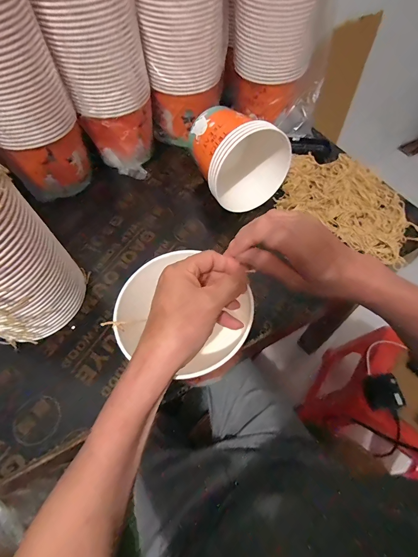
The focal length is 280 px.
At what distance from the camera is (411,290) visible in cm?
33.1

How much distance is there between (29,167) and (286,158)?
509 millimetres

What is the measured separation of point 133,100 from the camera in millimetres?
550

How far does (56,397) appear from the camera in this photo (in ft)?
1.375

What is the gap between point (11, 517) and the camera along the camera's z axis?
470mm

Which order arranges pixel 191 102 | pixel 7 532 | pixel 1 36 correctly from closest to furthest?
pixel 1 36
pixel 7 532
pixel 191 102

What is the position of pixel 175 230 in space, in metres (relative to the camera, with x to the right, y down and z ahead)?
(-0.070, -0.100, 0.581)

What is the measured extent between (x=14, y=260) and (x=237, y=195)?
388 millimetres

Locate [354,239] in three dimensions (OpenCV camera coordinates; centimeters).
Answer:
(28.3, -7.6, 54.9)

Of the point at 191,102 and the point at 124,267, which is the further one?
the point at 191,102

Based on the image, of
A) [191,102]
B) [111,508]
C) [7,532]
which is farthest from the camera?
[191,102]

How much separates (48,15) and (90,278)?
41.2 centimetres

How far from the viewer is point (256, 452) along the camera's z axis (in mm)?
539

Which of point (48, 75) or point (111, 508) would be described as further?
point (48, 75)

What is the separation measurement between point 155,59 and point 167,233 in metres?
0.340

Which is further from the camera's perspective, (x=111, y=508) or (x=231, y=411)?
(x=231, y=411)

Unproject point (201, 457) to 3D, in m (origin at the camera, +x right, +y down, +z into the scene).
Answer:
(-0.014, 0.360, 0.569)

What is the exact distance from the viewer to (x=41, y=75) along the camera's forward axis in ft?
1.500

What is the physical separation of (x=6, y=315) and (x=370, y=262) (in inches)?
18.35

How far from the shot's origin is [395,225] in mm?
555

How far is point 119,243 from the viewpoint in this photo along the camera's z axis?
56.2cm

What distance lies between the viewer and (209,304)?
0.270 metres

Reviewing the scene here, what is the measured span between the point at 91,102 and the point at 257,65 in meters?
0.354
